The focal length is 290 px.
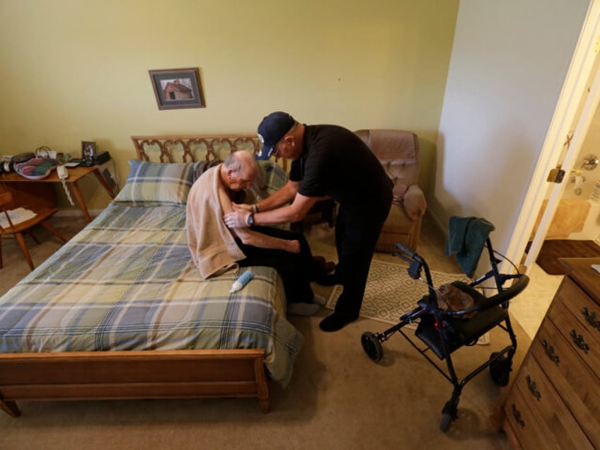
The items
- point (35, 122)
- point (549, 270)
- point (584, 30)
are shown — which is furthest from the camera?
point (35, 122)

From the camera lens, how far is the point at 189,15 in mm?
2547

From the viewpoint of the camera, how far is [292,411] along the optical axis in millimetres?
1513

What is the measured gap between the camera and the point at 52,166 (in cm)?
276

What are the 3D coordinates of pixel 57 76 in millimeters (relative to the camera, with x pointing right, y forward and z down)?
(-2310, 2775, -1413)

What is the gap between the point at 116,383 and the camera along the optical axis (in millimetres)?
1406

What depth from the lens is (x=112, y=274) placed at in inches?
67.9

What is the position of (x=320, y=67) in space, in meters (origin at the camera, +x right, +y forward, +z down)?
(0.20, 2.74, -1.48)

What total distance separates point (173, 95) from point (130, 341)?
2416 mm

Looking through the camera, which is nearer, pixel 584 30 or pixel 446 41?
pixel 584 30

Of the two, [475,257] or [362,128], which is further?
[362,128]

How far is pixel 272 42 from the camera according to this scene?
8.71ft

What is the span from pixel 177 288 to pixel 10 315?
0.76 meters

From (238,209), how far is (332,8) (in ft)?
6.81

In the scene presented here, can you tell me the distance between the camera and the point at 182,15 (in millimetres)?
2547

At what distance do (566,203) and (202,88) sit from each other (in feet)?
11.7

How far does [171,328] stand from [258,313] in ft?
1.32

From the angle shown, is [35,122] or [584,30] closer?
[584,30]

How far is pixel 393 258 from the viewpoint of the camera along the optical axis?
262cm

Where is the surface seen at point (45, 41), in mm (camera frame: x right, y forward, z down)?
(-2300, 2633, -1660)

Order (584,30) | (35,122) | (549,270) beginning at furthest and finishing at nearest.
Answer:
(35,122)
(549,270)
(584,30)

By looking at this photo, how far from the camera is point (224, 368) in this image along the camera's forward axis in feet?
4.47

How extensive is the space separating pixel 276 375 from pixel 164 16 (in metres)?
3.00
